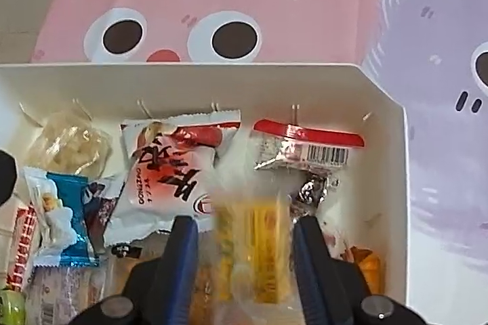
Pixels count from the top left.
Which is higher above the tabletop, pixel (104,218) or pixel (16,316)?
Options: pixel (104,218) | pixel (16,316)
pixel (104,218)
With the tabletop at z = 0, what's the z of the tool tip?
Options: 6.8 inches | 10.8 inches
6.8 inches
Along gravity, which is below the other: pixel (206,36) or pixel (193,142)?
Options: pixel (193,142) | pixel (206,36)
pixel (206,36)
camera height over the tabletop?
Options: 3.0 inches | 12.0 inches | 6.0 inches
12.0 inches
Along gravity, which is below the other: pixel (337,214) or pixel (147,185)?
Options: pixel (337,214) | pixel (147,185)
pixel (337,214)
